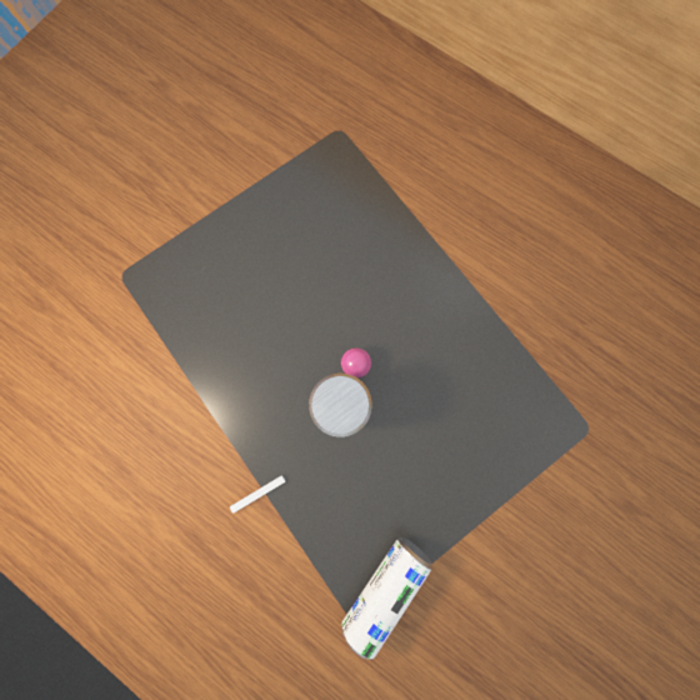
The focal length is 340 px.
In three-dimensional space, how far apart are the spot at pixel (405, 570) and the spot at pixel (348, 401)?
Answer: around 23 centimetres
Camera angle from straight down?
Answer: around 9 deg
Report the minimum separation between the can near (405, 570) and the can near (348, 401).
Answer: around 16 centimetres
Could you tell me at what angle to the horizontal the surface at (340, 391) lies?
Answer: around 0 deg
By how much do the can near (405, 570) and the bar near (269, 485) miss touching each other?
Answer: around 17 centimetres
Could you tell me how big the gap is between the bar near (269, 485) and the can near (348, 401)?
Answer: around 9 centimetres
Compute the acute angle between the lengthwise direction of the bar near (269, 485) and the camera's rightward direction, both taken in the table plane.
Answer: around 30 deg
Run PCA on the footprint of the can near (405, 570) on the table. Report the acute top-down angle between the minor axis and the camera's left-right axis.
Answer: around 37 deg
